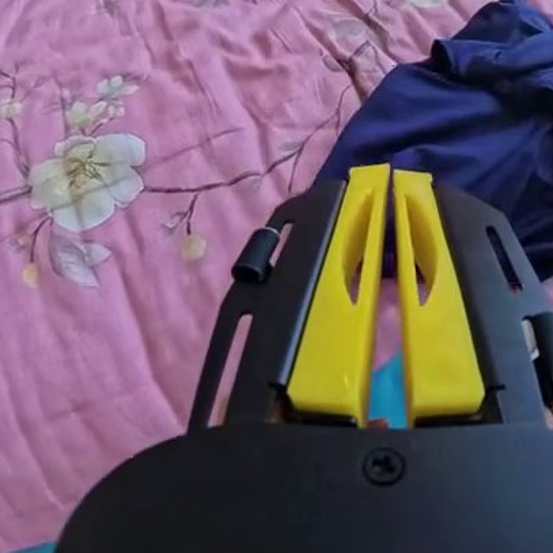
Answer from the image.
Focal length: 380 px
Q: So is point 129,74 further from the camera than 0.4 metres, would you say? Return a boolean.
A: False
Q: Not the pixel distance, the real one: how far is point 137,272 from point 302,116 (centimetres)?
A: 16.8 centimetres
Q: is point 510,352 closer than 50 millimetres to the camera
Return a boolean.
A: False
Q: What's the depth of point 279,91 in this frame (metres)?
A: 0.294 metres
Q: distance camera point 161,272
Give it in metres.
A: 0.255 metres
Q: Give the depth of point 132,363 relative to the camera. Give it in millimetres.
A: 240 millimetres
